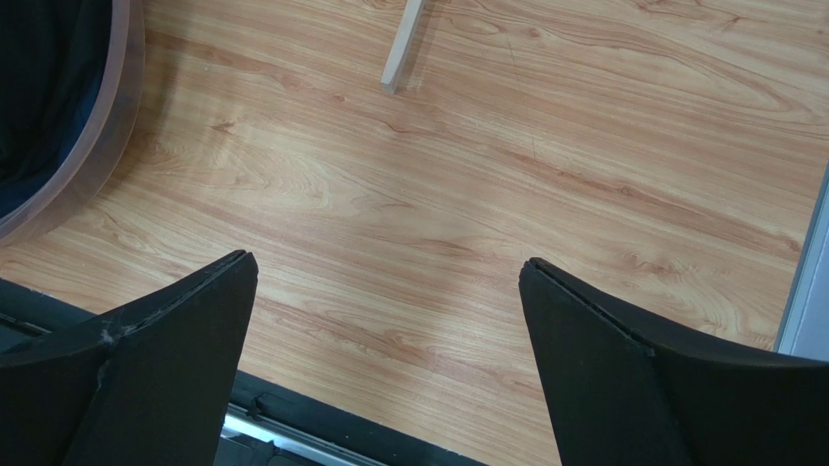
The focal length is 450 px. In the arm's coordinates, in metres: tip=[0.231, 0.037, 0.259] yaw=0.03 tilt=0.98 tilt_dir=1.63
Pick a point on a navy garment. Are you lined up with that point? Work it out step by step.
Navy garment: pixel (22, 127)
Going straight down, the gripper lands at: (407, 259)
Gap right in the image ≈ -0.300 m
Gap up in the image ≈ 0.106 m
Image right, in the arm's axes = (cos(yaw), sin(yaw)) = (cos(0.03), sin(0.03)) = (1.000, 0.030)
Image up, in the arm's axes = (-sin(yaw), cos(yaw)) = (-0.030, 1.000)
Move = gap right × image right + gap up × image up = -0.300 × (1.000, 0.030) + 0.106 × (-0.030, 1.000) = (-0.303, 0.097) m
Goal = tip + move = (0.231, 0.037) + (-0.303, 0.097) = (-0.072, 0.134) m
Distance to move = √((-0.303)² + 0.097²) = 0.318 m
Lined up (within 0.02 m)? 0.318 ≥ 0.02, so no
